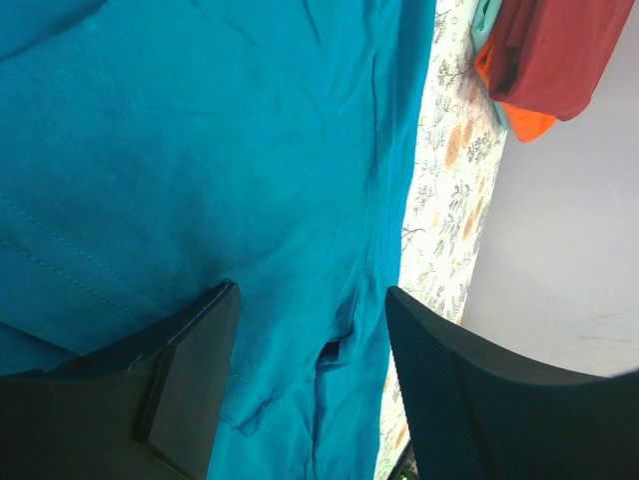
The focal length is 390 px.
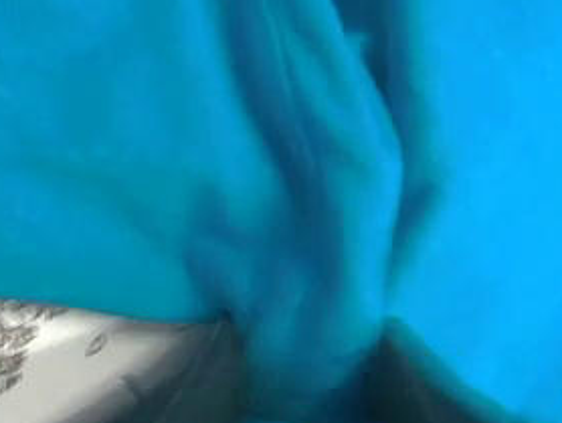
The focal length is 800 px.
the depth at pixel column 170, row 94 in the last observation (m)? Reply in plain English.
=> It's roughly 0.135 m from the lens.
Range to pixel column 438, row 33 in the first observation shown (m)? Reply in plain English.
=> Pixel column 438, row 33 in the first observation shown sits about 0.249 m away.
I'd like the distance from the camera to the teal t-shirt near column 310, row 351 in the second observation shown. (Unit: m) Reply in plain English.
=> 0.139 m.
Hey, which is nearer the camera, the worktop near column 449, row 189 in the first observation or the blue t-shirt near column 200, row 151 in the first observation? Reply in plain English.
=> The blue t-shirt is closest.
